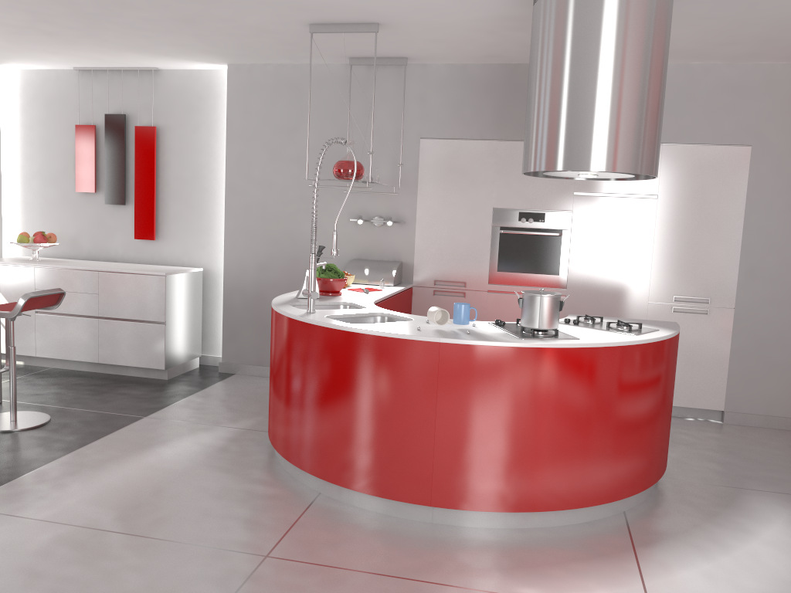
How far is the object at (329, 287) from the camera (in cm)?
449.0
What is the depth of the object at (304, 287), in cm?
426.5
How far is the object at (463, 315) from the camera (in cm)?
336.6
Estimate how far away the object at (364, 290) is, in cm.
487.5
